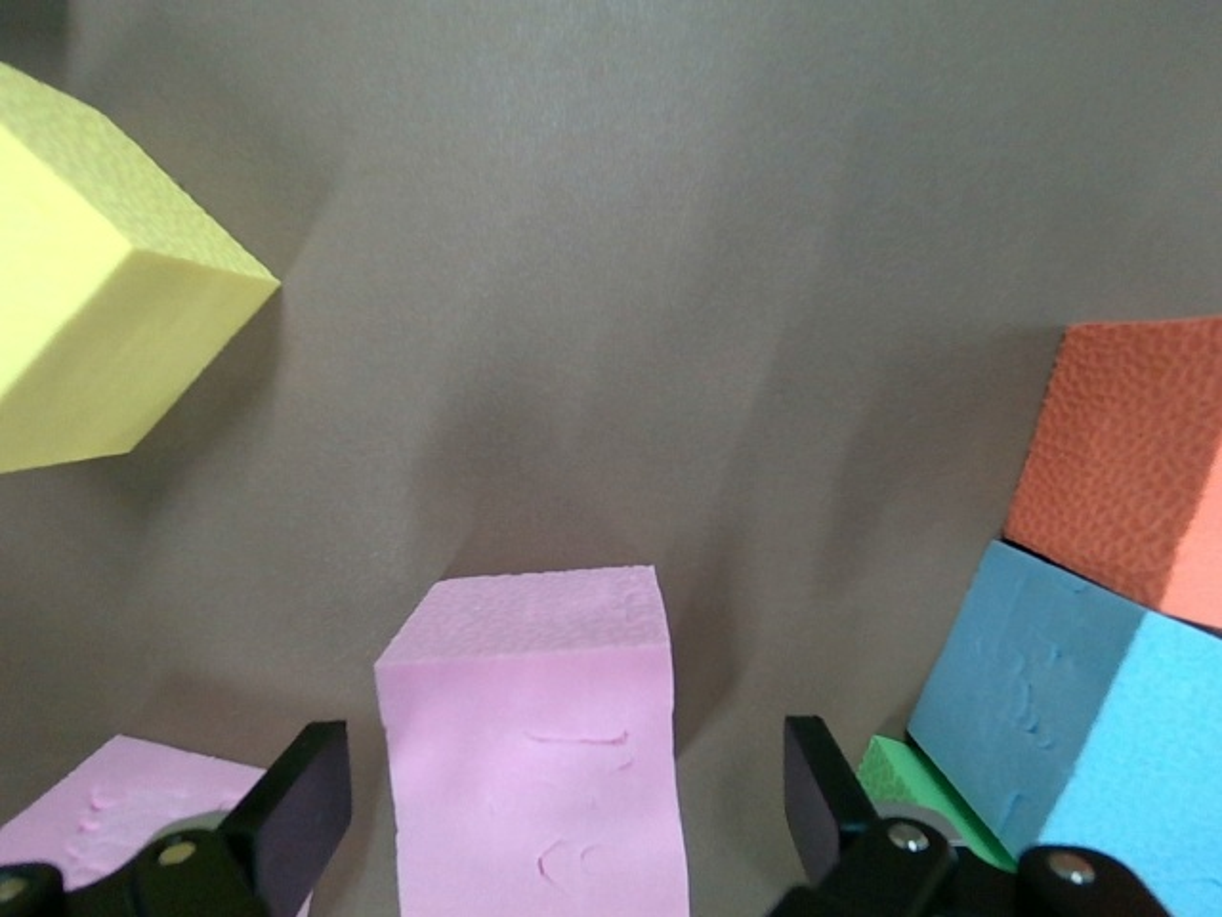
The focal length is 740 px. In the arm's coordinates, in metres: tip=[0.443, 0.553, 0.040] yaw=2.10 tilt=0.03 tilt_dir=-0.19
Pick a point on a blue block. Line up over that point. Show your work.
Blue block: at (1072, 702)
Where the gripper would land: (566, 730)
Gap right in the picture ≈ 0.108 m
Gap up in the picture ≈ 0.008 m
Picture right, in the arm's axes = (cos(yaw), sin(yaw)) = (cos(2.10), sin(2.10)) = (-0.505, 0.863)
Picture up, in the arm's axes = (-sin(yaw), cos(yaw)) = (-0.863, -0.505)
Move = gap right × picture right + gap up × picture up = 0.108 × (-0.505, 0.863) + 0.008 × (-0.863, -0.505) = (-0.061, 0.089) m
Goal = tip + move = (0.443, 0.553) + (-0.061, 0.089) = (0.382, 0.642) m
Length of the move = √((-0.061)² + 0.089²) = 0.108 m
Lined up already (within 0.02 m)? 0.108 ≥ 0.02, so no
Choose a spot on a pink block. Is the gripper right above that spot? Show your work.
Pink block: at (524, 686)
Where the gripper would land: (566, 730)
Gap right in the picture ≈ -0.007 m
Gap up in the picture ≈ 0.019 m
Picture right, in the arm's axes = (cos(yaw), sin(yaw)) = (cos(2.10), sin(2.10)) = (-0.505, 0.863)
Picture up, in the arm's axes = (-sin(yaw), cos(yaw)) = (-0.863, -0.505)
Move = gap right × picture right + gap up × picture up = -0.007 × (-0.505, 0.863) + 0.019 × (-0.863, -0.505) = (-0.013, -0.016) m
Goal = tip + move = (0.443, 0.553) + (-0.013, -0.016) = (0.430, 0.537) m
Length of the move = √((-0.013)² + (-0.016)²) = 0.021 m
Lined up (within 0.02 m)? 0.021 ≥ 0.02, so no
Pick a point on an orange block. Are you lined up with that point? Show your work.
Orange block: at (1117, 501)
Where the gripper would land: (566, 730)
Gap right in the picture ≈ 0.123 m
Gap up in the picture ≈ 0.048 m
Picture right, in the arm's axes = (cos(yaw), sin(yaw)) = (cos(2.10), sin(2.10)) = (-0.505, 0.863)
Picture up, in the arm's axes = (-sin(yaw), cos(yaw)) = (-0.863, -0.505)
Move = gap right × picture right + gap up × picture up = 0.123 × (-0.505, 0.863) + 0.048 × (-0.863, -0.505) = (-0.104, 0.082) m
Goal = tip + move = (0.443, 0.553) + (-0.104, 0.082) = (0.339, 0.635) m
Length of the move = √((-0.104)² + 0.082²) = 0.132 m
Lined up (within 0.02 m)? 0.132 ≥ 0.02, so no
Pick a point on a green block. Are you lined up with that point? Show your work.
Green block: at (898, 774)
Where the gripper would land: (566, 730)
Gap right in the picture ≈ 0.084 m
Gap up in the picture ≈ -0.027 m
Picture right, in the arm's axes = (cos(yaw), sin(yaw)) = (cos(2.10), sin(2.10)) = (-0.505, 0.863)
Picture up, in the arm's axes = (-sin(yaw), cos(yaw)) = (-0.863, -0.505)
Move = gap right × picture right + gap up × picture up = 0.084 × (-0.505, 0.863) + (-0.027) × (-0.863, -0.505) = (-0.019, 0.086) m
Goal = tip + move = (0.443, 0.553) + (-0.019, 0.086) = (0.424, 0.639) m
Length of the move = √((-0.019)² + 0.086²) = 0.088 m
Lined up (within 0.02 m)? 0.088 ≥ 0.02, so no
